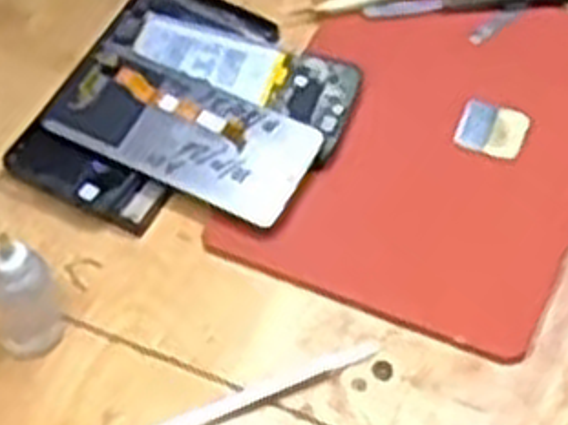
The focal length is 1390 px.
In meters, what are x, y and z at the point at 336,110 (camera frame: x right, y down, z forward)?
(0.032, -0.061, 0.832)

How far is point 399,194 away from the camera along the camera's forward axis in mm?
821

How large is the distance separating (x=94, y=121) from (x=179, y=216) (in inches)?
3.10

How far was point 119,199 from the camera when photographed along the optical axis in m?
0.81

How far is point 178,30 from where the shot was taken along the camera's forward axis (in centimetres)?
86.3

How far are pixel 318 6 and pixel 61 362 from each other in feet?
0.94

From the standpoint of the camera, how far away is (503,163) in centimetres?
83.1

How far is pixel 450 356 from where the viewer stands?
0.77 m

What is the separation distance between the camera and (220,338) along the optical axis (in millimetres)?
785

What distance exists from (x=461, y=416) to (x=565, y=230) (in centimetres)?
13.5

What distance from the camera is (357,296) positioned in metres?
0.79

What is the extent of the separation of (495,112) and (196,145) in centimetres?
18.3

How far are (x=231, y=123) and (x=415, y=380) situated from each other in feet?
0.62

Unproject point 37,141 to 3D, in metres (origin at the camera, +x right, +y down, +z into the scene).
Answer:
(-0.146, -0.042, 0.828)

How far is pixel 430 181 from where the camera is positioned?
0.83 m

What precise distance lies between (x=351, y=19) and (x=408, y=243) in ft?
0.52

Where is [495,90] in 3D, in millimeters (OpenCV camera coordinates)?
(131, -75, 851)

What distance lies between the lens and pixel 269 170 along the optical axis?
2.660 feet
